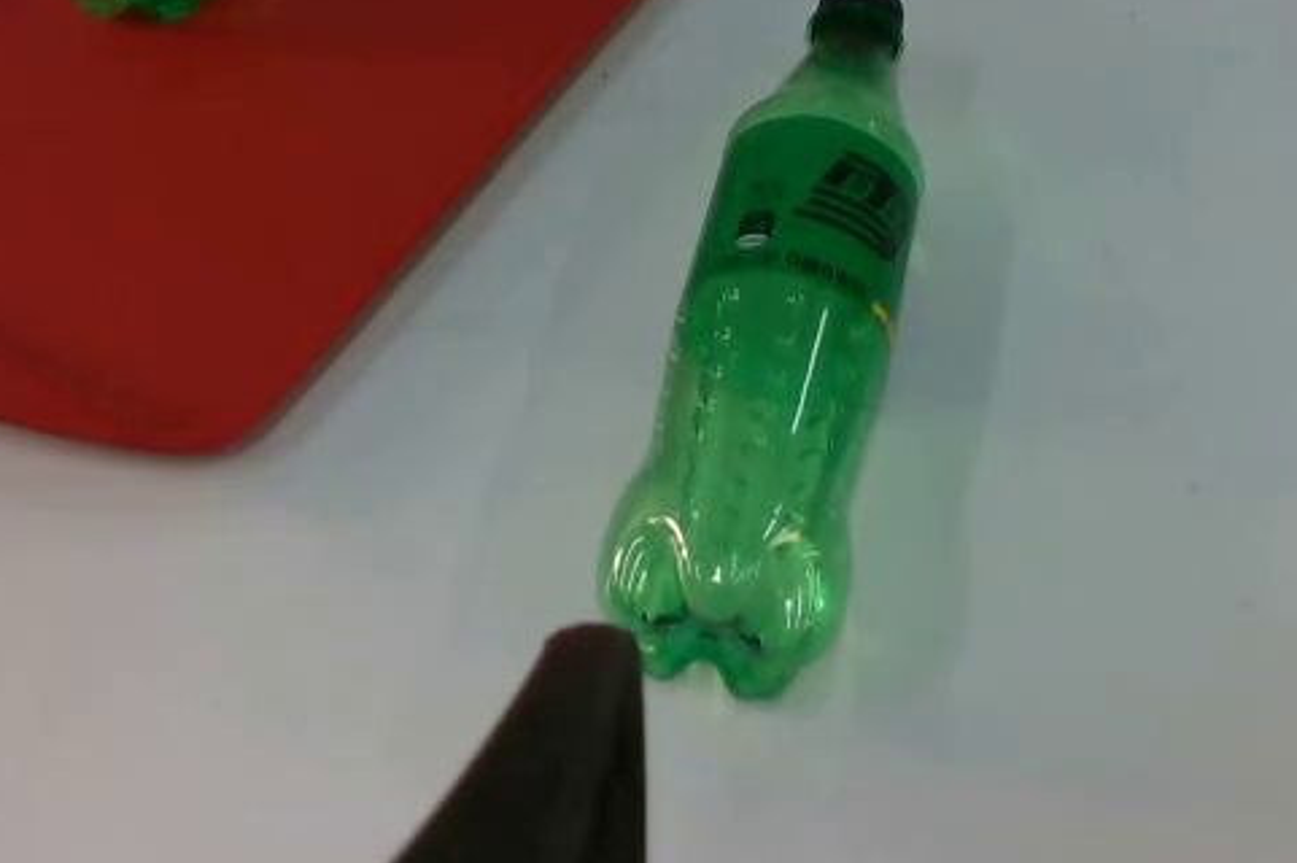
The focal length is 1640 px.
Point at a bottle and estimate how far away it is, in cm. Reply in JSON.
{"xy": [726, 551], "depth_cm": 40.0}
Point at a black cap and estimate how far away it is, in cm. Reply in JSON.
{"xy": [858, 9], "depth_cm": 52.9}
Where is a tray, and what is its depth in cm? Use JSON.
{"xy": [128, 227], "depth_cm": 53.4}
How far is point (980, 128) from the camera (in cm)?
55.2
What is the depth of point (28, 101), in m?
0.57
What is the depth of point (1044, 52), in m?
0.57
